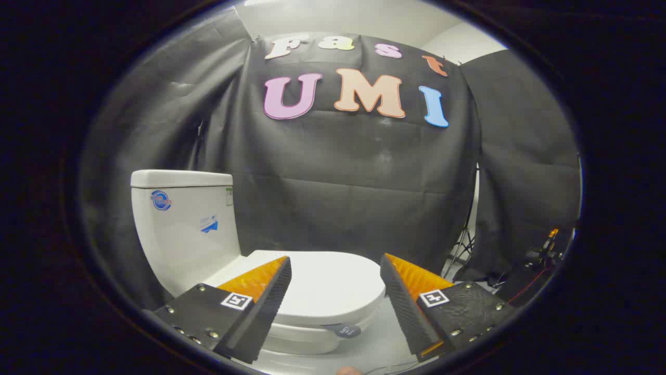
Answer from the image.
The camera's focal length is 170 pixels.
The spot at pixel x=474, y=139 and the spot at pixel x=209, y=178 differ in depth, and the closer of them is the spot at pixel x=209, y=178.
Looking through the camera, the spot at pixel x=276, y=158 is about 733 millimetres away.
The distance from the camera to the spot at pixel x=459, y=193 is 826 millimetres.
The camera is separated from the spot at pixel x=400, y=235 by 803 millimetres.
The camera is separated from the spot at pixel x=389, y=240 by 799 millimetres.
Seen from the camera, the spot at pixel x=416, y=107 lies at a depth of 773 millimetres.
